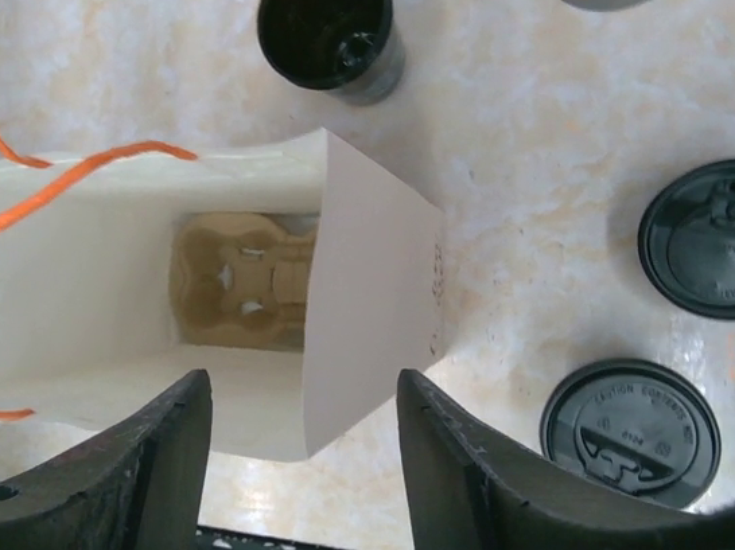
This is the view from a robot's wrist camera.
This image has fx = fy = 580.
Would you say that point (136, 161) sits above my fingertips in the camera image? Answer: yes
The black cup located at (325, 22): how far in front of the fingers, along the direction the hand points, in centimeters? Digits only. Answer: 35.0
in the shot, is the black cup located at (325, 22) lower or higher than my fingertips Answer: higher
